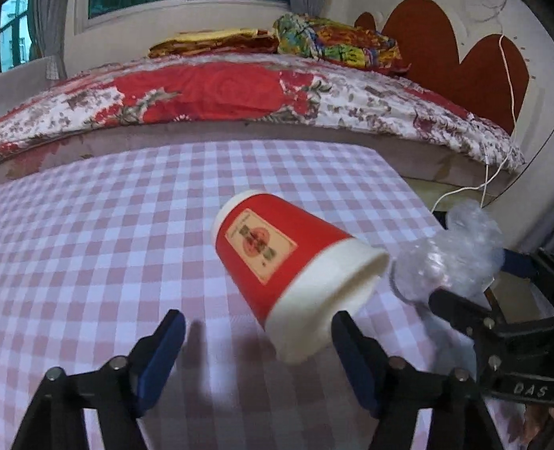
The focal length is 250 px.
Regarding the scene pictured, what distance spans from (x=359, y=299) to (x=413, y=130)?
0.380 m

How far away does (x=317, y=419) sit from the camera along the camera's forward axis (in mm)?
94

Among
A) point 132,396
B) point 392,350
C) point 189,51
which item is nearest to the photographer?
point 132,396

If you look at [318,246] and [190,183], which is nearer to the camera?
[318,246]

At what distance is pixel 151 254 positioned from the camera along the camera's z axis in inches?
6.25

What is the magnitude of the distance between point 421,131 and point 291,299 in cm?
44.2

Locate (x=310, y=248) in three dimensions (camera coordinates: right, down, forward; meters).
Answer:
(0.013, 0.009, 0.095)

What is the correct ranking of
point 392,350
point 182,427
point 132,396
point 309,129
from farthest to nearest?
point 309,129 > point 392,350 > point 182,427 > point 132,396

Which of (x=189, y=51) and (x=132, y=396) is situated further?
(x=189, y=51)

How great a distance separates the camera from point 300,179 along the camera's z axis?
0.248m

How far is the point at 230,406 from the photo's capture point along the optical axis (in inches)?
3.74

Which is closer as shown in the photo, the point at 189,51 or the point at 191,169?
the point at 191,169

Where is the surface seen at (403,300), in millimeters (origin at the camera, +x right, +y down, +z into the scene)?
(93, 52, 153)

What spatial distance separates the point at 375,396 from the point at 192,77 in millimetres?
402

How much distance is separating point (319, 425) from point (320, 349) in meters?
0.044

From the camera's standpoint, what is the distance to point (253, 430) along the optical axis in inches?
3.42

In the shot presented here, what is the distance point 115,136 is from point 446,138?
59.2 cm

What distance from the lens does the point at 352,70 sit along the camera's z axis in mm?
805

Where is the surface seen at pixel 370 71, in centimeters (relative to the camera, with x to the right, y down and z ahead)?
(45.5, -73.7, 93.0)

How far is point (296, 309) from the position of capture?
85 millimetres

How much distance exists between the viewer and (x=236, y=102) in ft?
0.988

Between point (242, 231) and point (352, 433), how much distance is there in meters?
0.123

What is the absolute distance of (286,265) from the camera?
0.094m
